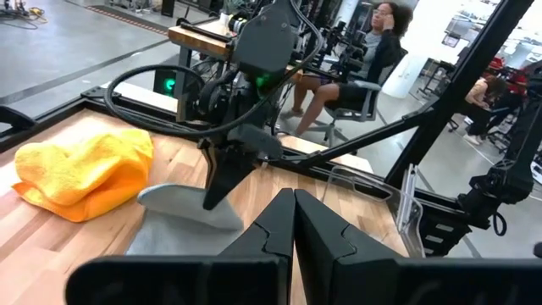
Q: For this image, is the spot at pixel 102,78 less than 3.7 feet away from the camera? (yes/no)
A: no
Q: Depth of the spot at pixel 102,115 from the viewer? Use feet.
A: 2.0 feet
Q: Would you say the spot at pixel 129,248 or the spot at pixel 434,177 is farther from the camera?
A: the spot at pixel 434,177
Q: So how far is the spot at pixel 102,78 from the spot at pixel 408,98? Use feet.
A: 14.9 feet
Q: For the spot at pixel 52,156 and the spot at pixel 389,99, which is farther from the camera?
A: the spot at pixel 389,99
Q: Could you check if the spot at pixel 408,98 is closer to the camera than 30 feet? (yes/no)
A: yes
